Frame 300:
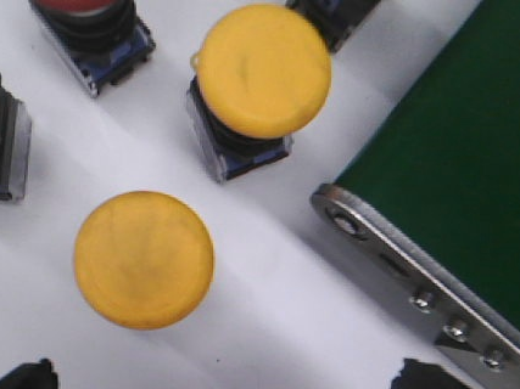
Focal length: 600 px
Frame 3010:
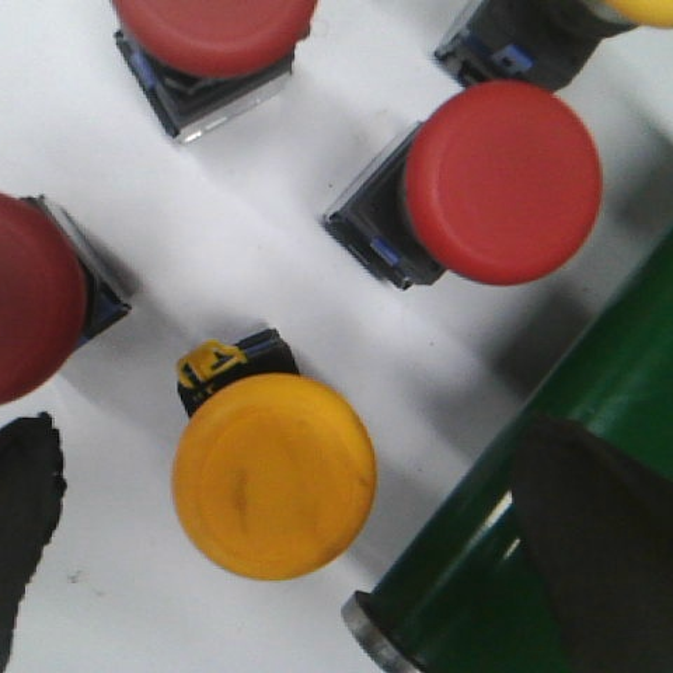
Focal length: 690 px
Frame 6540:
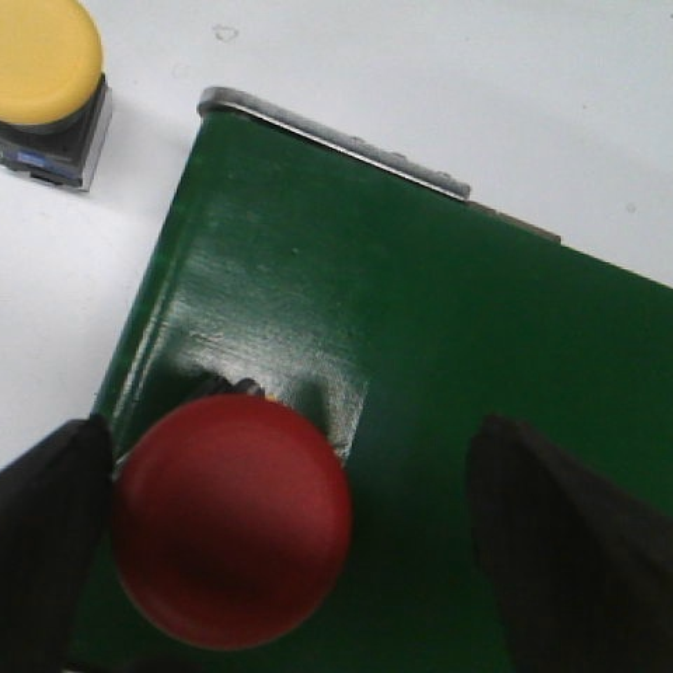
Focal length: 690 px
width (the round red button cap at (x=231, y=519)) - 42mm
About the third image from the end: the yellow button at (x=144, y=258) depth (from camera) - 160mm
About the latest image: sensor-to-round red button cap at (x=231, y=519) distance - 114mm
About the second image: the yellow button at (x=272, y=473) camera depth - 126mm
